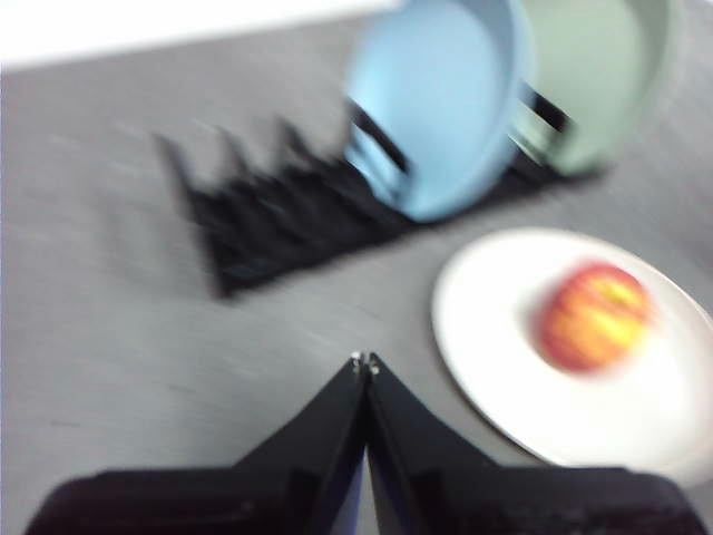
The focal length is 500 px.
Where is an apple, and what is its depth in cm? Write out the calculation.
Position in the image: (593, 318)
Opposite edges: (559, 366), (632, 277)
Size in pixels = √((632 - 559)² + (366 - 277)²) = 115 px
Physical size ≈ 7.7 cm
Depth = focal length · physical size / size in pixels = 500 · 7.7 / 115 = 33.5 cm
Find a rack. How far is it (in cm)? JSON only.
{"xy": [280, 217], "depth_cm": 44.1}
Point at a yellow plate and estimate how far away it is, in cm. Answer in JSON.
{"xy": [501, 369], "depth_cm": 36.2}
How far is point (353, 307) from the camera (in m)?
0.404
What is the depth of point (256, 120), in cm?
58.5
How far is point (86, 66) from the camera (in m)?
0.652
